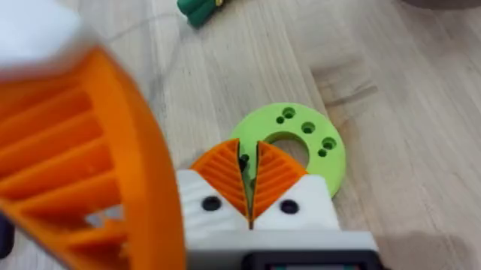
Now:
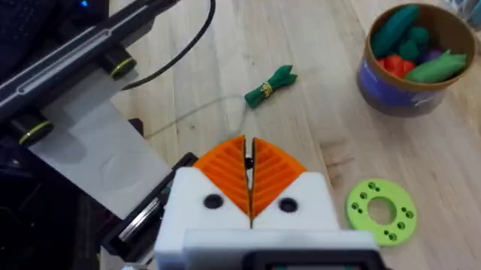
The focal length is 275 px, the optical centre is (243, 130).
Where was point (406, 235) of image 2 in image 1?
out of view
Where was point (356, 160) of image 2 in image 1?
[380, 90]
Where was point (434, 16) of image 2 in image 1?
out of view
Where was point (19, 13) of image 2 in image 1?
out of view
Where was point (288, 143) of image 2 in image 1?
[256, 75]
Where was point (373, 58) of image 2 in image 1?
out of view
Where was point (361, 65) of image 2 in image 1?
out of view
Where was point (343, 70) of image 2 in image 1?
out of view
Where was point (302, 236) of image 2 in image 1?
on the gripper
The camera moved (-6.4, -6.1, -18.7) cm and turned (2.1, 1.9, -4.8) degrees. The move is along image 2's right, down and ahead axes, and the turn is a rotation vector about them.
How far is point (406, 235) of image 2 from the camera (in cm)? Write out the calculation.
In image 1: out of view, so can't triangulate
Depth by eye: about 35.7 cm
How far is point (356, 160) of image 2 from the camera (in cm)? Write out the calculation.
In image 1: (380, 90)
Lens distortion: small
Without the rotation = (380, 90) rotated by (-2.1, -1.9, 4.8) degrees = (371, 112)
Disparity in y = 112 - 160 = -48 px
Pixels from centre = 112 - 130 = -18 px
Depth = (focal length * move down - pixels from centre * move ahead) / disparity = (275 * (-6.1) - (-18) * (-18.7)) / (-48) = (-1677.5 - 336.6) / (-48) = -2014.1 / (-48) = 42.0 cm
